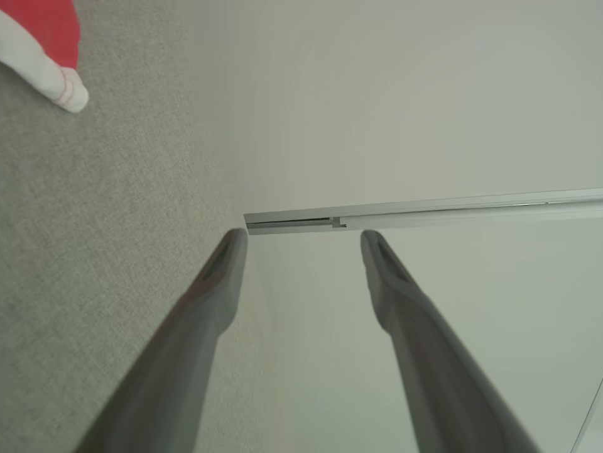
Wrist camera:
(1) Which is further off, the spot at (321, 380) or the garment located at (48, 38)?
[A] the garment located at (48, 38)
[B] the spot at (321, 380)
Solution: B
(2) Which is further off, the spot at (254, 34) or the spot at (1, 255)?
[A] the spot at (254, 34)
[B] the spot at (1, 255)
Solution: A
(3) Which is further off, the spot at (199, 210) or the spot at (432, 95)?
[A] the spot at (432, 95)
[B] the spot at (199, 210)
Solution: A
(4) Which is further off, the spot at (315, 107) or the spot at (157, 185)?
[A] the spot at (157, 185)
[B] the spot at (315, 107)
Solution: B
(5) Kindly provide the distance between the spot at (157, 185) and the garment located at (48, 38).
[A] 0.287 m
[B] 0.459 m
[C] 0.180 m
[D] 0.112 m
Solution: D
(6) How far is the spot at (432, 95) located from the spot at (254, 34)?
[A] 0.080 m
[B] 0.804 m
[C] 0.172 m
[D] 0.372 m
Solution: D
